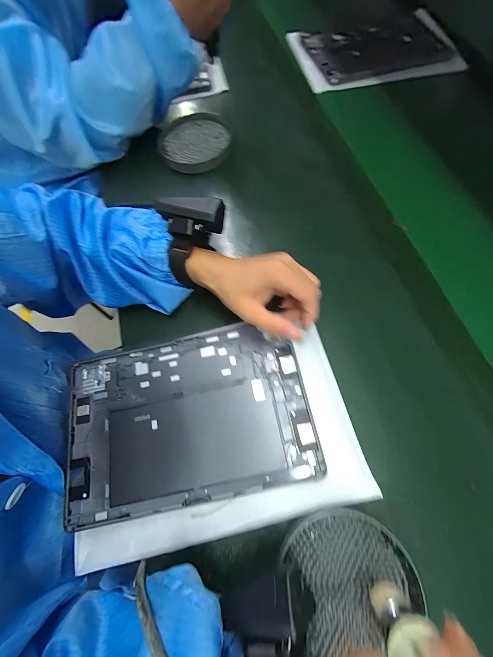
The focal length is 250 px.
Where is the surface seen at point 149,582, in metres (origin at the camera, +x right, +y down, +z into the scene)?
(-0.079, 0.207, 0.203)

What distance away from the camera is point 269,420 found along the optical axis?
0.263 meters

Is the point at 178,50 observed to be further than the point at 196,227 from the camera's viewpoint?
Yes

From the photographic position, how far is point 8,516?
0.714 feet

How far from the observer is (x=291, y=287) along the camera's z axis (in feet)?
0.740

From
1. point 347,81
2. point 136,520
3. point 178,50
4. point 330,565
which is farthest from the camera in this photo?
point 347,81

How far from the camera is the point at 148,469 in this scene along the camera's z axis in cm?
25.2

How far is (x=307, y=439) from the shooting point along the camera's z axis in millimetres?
249

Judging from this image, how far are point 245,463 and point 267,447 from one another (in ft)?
0.086

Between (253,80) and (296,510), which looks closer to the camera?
(296,510)

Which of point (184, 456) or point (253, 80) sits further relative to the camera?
point (253, 80)

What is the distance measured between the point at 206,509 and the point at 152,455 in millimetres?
74

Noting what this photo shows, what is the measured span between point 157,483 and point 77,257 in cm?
25.4

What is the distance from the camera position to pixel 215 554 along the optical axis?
0.227m

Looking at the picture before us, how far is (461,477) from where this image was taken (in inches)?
9.43

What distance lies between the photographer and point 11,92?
329mm

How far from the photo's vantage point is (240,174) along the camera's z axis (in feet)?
1.468

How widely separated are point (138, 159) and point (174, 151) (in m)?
0.069

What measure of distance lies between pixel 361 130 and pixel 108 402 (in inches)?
31.48

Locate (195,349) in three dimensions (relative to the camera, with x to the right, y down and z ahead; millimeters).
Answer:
(-60, 24, 292)

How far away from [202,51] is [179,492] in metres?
0.638

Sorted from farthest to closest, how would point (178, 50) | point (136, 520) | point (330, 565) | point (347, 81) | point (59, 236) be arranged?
1. point (347, 81)
2. point (178, 50)
3. point (59, 236)
4. point (136, 520)
5. point (330, 565)

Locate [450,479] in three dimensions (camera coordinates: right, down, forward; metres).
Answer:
(0.197, 0.145, 0.241)
